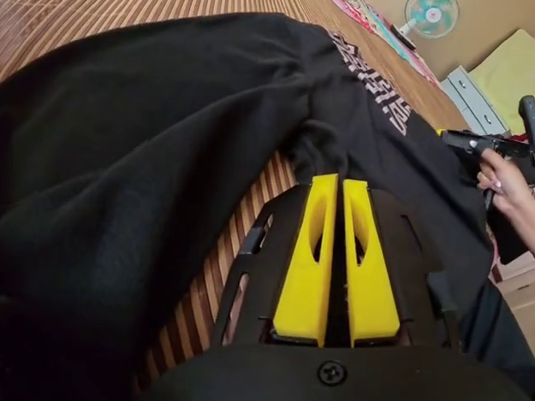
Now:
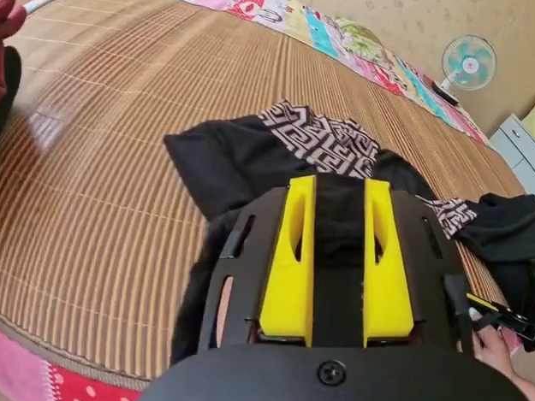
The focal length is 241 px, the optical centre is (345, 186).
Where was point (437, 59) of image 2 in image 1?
[400, 4]
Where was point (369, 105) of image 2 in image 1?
[358, 36]
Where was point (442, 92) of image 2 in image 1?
[401, 37]
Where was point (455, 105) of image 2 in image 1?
[413, 50]
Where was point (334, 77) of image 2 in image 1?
[325, 5]
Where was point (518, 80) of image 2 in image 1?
[471, 36]
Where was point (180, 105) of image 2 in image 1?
out of view
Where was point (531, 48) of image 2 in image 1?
[489, 8]
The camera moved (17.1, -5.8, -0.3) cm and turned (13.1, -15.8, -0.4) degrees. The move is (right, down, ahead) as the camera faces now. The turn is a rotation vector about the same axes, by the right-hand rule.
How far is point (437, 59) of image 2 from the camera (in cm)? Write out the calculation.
Same point in image 1: (400, 4)
Lens distortion: too large to triangulate
Depth by eye: about 179.6 cm
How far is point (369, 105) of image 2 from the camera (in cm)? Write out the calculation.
Same point in image 1: (358, 36)
Lens distortion: too large to triangulate
Depth by eye: about 76.5 cm
